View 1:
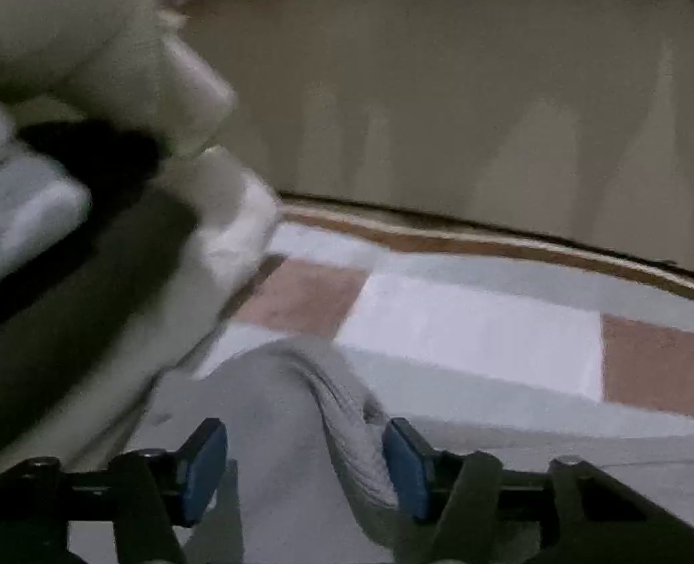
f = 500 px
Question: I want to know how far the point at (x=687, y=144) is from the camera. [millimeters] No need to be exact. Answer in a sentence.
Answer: From where the picture was taken, the point at (x=687, y=144) is about 227 mm away.

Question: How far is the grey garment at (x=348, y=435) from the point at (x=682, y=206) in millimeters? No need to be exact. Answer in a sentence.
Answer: distance from the grey garment at (x=348, y=435) to the point at (x=682, y=206) is roughly 243 mm

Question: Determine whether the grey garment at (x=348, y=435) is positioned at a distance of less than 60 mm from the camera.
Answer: no

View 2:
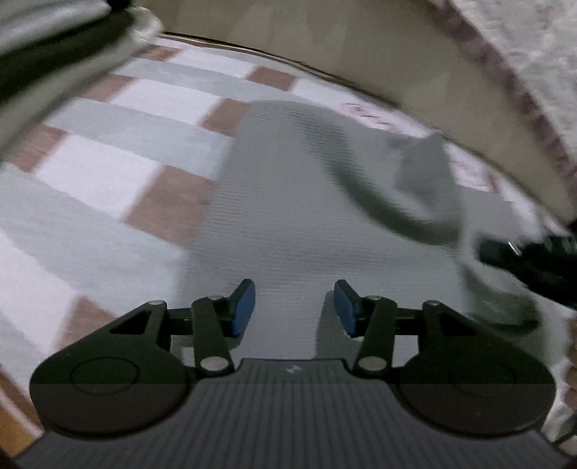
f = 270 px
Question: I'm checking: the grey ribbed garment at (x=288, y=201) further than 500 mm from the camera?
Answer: no

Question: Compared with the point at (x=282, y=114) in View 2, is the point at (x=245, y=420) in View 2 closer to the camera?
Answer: yes

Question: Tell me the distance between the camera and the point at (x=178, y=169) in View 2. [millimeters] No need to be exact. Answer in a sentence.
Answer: The range from the camera to the point at (x=178, y=169) in View 2 is 216 mm.

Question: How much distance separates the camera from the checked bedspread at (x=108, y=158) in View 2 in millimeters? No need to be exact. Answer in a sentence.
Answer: The depth at the checked bedspread at (x=108, y=158) in View 2 is 203 mm.

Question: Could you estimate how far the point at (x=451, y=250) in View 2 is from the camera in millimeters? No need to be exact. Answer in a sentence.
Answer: The point at (x=451, y=250) in View 2 is at a depth of 219 mm.

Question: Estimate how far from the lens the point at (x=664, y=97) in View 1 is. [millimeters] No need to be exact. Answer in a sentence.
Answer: In camera coordinates, the point at (x=664, y=97) in View 1 has a depth of 220 mm.

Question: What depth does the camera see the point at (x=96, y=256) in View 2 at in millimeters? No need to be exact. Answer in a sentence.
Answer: The point at (x=96, y=256) in View 2 sits 153 mm from the camera.

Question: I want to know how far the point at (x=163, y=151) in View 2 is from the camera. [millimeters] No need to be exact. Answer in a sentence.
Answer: The point at (x=163, y=151) in View 2 appears at a camera distance of 224 mm.

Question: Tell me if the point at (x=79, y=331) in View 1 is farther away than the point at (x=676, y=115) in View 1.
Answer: no

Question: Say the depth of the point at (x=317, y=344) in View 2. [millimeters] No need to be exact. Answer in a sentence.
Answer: The depth of the point at (x=317, y=344) in View 2 is 157 mm.

